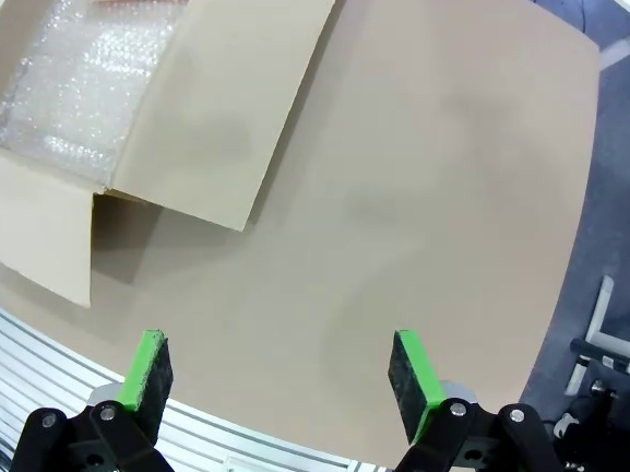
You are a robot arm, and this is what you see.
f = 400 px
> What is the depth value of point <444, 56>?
Point <444, 56> has a depth from the camera of 392 millimeters.
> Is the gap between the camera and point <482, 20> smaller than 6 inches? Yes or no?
No
